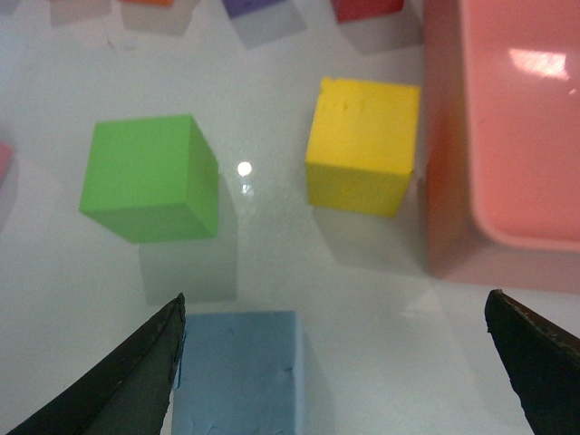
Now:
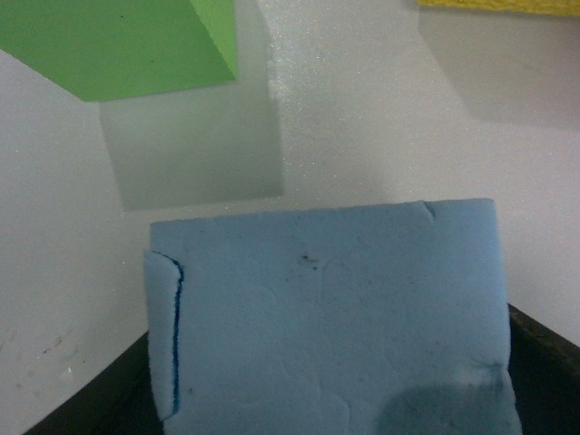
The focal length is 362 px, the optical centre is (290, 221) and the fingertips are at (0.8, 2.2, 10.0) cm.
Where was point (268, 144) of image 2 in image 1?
[231, 271]
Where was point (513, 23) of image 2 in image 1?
[358, 217]
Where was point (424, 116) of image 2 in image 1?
[312, 261]
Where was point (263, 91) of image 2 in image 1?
[230, 243]
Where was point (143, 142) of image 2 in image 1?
[162, 267]
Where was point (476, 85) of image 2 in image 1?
[339, 246]
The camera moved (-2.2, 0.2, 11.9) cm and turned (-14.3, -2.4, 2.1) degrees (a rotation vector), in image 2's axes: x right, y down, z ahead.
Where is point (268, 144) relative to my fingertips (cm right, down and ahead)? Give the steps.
Same point in image 1: (231, 271)
Lens distortion: small
Without the rotation = (231, 271) rotated by (14.3, 2.4, -2.1) degrees = (247, 182)
Disparity in y = 182 - 144 = 38 px
Pixels from centre = 182 - 221 = -39 px
Depth = (focal length * move down - pixels from centre * move ahead) / disparity = (362 * 0.2 - (-39) * 11.9) / 38 = (72.4 - (-464.1)) / 38 = 536.5 / 38 = 14.1 cm
Right of the camera = (x - centre x) * depth / focal length = (268 - 290) * 14.1 / 362 = -0.9 cm
Down from the camera = (y - centre y) * depth / focal length = (144 - 221) * 14.1 / 362 = -3.0 cm
Offset = (right, down, depth) - fingertips = (-0.9, -3.0, 14.1) - (0.8, 2.2, 10.0) = (-1.7, -5.2, 4.1) cm
Would the fingertips close on that exact spot? no
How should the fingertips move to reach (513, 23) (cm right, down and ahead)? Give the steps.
Same point in image 1: (358, 217)
Lens distortion: small
Without the rotation = (358, 217) rotated by (14.3, 2.4, -2.1) degrees = (375, 121)
Disparity in x = 375 - 513 = -138 px
Pixels from centre = 375 - 290 = 85 px
Depth = (focal length * move right - pixels from centre * move ahead) / disparity = (362 * (-2.2) - 85 * 11.9) / (-138) = (-796.4 - 1011.5) / (-138) = -1807.9 / (-138) = 13.1 cm
Right of the camera ≈ 8.2 cm
Down from the camera ≈ -7.3 cm
Offset = (right, down, depth) - fingertips = (8.2, -7.3, 13.1) - (0.8, 2.2, 10.0) = (7.4, -9.5, 3.1) cm
Would the fingertips close on that exact spot? no
